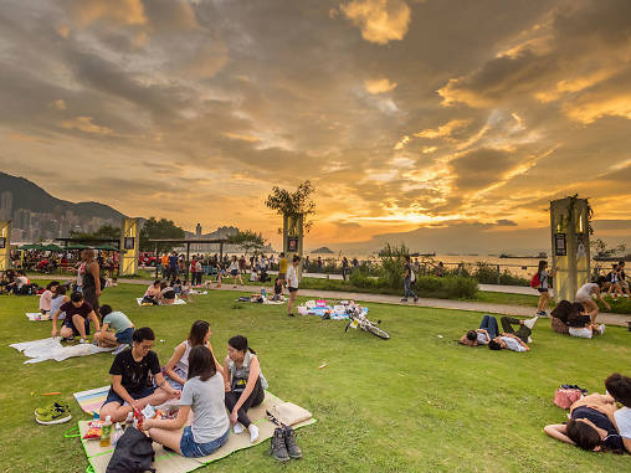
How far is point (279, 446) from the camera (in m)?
3.949
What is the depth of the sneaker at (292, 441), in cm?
397.9
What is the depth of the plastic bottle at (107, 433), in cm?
419.5
